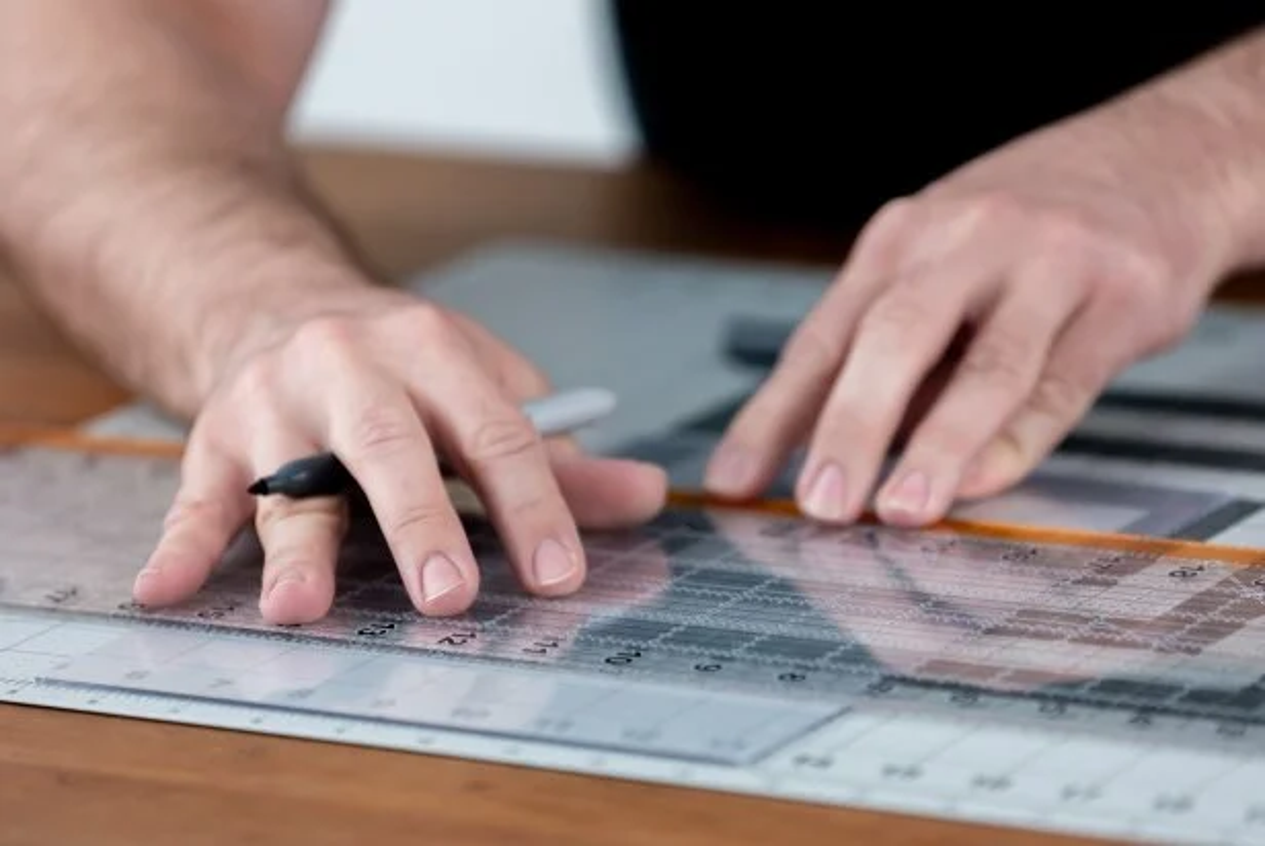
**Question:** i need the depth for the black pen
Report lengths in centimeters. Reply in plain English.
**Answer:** The camera is separated from the black pen by 118.4 cm.

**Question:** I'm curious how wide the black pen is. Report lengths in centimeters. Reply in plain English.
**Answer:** The black pen has a width of 1.1 cm.

